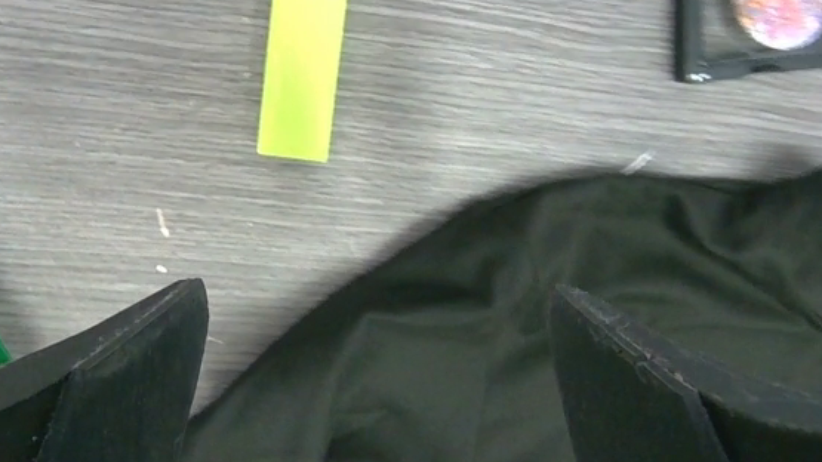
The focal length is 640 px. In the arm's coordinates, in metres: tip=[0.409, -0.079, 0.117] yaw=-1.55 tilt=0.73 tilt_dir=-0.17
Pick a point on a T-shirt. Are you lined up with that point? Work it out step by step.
T-shirt: pixel (379, 453)
Where the gripper would land if it went straight down: (333, 225)
Error right in the picture: about 0.016 m
Error up in the picture: about -0.087 m
Picture right, in the arm's axes = (cos(yaw), sin(yaw)) = (cos(-1.55), sin(-1.55)) = (0.021, -1.000)
Picture up, in the arm's axes = (-sin(yaw), cos(yaw)) = (1.000, 0.021)
Move = error right * picture right + error up * picture up = 0.016 * (0.021, -1.000) + (-0.087) * (1.000, 0.021) = (-0.087, -0.018) m
New position = tip + move = (0.409, -0.079) + (-0.087, -0.018) = (0.322, -0.097) m
Distance to move = sqrt((-0.087)^2 + (-0.018)^2) = 0.089 m
Lined up (within 0.02 m)? 0.089 >= 0.02, so no
